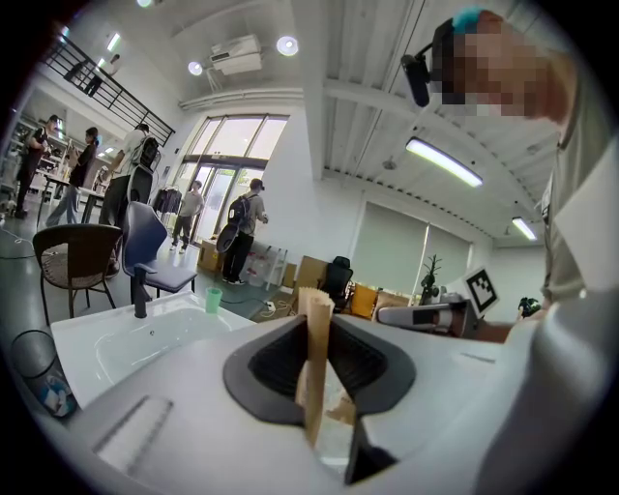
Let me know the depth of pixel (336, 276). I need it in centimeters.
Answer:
About 274 cm.
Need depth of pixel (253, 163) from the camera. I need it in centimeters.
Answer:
About 327 cm.
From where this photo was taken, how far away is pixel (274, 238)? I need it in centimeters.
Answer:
About 297 cm.
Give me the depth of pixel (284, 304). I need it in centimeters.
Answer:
About 219 cm.
